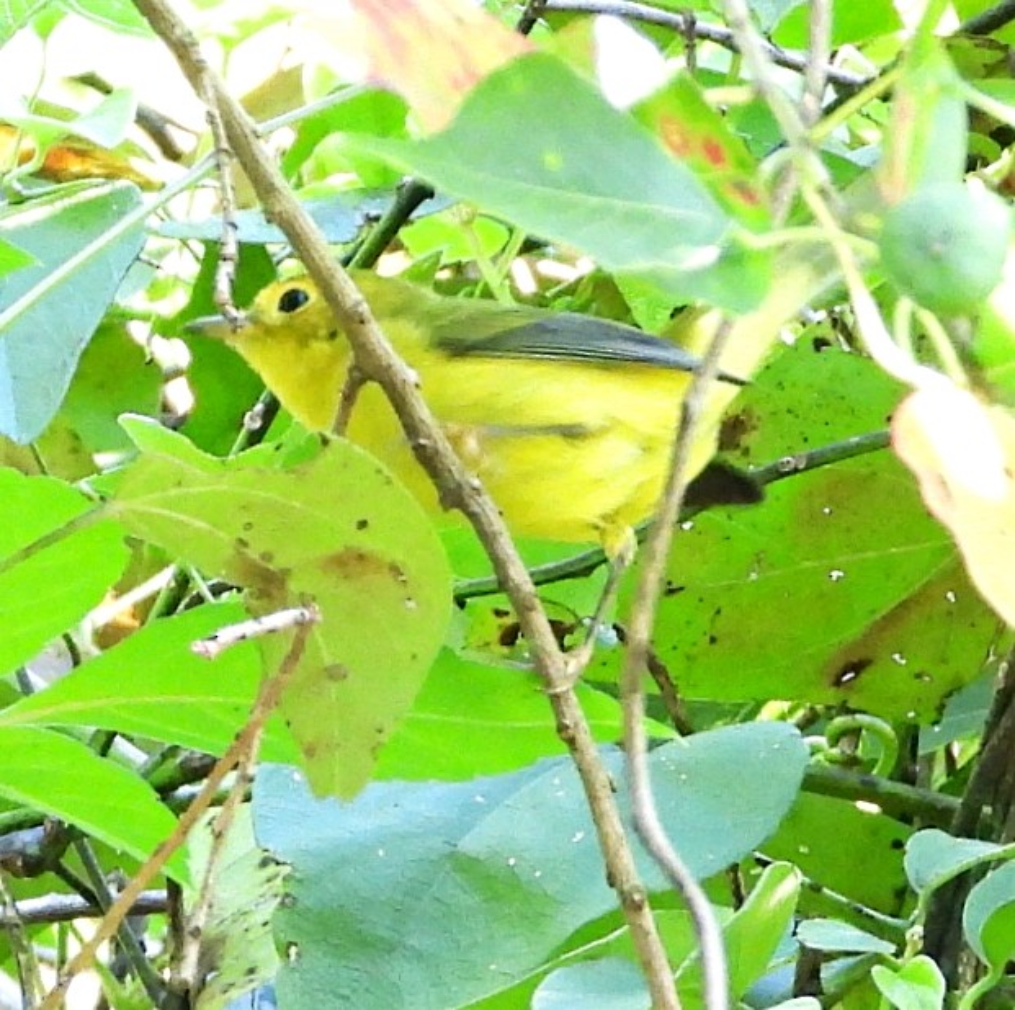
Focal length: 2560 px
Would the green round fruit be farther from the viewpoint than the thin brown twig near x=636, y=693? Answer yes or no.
no
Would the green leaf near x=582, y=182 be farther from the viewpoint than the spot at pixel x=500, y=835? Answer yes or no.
no
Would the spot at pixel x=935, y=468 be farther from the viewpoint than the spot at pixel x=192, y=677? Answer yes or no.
no
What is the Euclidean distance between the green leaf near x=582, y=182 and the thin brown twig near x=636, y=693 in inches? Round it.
4 inches
